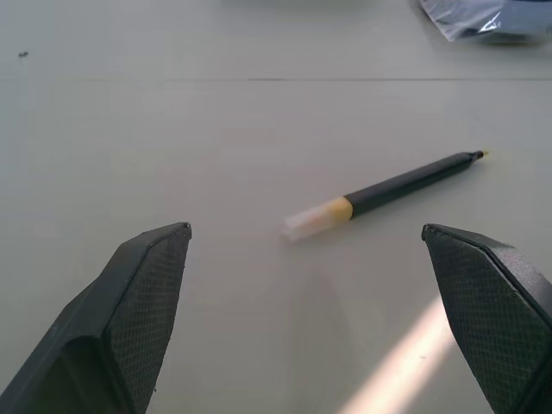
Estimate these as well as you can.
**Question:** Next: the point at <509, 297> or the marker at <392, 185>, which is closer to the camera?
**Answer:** the point at <509, 297>

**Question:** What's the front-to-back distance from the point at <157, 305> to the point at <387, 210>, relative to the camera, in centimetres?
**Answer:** 10.8 cm

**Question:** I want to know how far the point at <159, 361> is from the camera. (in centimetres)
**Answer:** 7.4 cm

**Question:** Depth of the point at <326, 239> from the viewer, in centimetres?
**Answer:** 16.6 cm

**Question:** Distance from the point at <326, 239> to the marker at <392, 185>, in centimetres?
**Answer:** 4.8 cm

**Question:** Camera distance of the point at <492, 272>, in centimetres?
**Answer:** 7.0 cm

